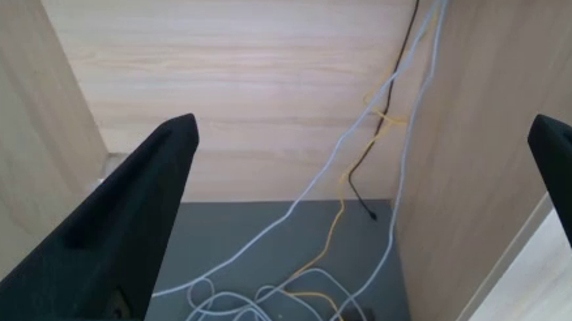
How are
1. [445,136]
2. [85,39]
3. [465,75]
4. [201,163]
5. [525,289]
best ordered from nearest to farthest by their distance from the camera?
[525,289] < [465,75] < [445,136] < [85,39] < [201,163]

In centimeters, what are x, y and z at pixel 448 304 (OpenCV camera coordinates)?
(29.5, 26.4, 78.4)

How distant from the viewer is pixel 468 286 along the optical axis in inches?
27.45

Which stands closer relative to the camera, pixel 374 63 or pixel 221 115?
pixel 374 63

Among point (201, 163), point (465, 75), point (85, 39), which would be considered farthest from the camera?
point (201, 163)

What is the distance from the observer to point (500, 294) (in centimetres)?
63.2

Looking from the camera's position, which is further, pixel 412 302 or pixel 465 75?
pixel 412 302

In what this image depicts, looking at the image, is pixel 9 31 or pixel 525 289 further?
pixel 9 31

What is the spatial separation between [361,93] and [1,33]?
628 millimetres

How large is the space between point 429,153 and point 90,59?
27.00 inches

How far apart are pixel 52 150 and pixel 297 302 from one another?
59.6 centimetres

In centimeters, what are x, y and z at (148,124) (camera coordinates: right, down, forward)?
(-30.5, -7.9, 103.1)

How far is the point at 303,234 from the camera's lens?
113.5cm

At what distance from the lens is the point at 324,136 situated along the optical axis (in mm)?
1031

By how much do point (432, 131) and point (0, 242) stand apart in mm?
745

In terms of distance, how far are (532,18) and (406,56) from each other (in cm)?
36.4

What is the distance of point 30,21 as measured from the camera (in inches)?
30.82

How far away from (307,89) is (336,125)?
0.403ft

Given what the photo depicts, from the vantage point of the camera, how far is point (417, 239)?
0.960 meters

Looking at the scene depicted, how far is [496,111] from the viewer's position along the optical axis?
1.934 feet

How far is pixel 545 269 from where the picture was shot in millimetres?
575

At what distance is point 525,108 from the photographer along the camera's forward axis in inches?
20.51

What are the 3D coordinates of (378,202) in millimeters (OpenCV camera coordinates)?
(249, 118, 1178)
